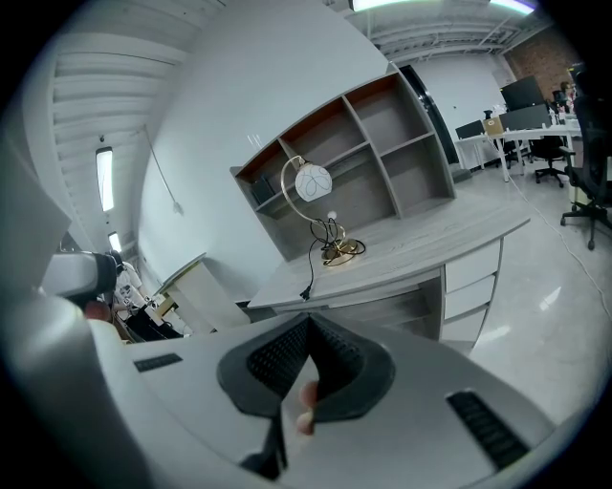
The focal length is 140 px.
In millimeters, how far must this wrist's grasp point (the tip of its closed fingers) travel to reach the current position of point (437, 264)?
324

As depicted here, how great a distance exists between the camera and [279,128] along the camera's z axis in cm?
59.3

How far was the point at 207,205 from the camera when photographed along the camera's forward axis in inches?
39.35

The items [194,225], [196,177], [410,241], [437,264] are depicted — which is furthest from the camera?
[194,225]

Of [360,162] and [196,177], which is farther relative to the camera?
[196,177]

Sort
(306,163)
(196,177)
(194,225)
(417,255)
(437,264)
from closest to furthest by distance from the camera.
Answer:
1. (437,264)
2. (417,255)
3. (306,163)
4. (196,177)
5. (194,225)

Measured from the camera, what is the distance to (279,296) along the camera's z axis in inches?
19.58

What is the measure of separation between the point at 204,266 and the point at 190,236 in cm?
50.3

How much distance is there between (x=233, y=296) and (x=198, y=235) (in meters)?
0.772

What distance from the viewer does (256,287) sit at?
1268 mm

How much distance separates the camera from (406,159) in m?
0.498

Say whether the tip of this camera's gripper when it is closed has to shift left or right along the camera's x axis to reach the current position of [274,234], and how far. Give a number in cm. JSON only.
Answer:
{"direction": "left", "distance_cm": 17.4}

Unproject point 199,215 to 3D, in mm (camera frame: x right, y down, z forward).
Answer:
(-957, -248, 1082)

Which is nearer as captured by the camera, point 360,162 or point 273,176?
point 360,162

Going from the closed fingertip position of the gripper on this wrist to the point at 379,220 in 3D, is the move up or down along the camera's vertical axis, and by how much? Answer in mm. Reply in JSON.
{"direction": "up", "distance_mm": 163}

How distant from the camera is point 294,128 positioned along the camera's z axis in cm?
48.9

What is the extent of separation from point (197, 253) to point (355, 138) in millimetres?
1730

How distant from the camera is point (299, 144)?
608 mm

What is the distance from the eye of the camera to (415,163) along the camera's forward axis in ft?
1.623

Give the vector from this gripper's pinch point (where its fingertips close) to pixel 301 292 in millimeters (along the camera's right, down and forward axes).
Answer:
(-14, 106, 344)

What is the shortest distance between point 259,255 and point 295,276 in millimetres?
571

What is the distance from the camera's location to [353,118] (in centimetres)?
44.8

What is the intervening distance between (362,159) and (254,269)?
1.079 meters

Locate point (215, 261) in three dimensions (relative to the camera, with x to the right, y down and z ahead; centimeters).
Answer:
(-91.5, 17.5, 127.9)

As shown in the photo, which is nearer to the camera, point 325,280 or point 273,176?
point 325,280

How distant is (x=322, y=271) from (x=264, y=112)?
2.700 ft

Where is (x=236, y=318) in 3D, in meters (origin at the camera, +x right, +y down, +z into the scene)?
(-0.642, 0.674, 1.133)
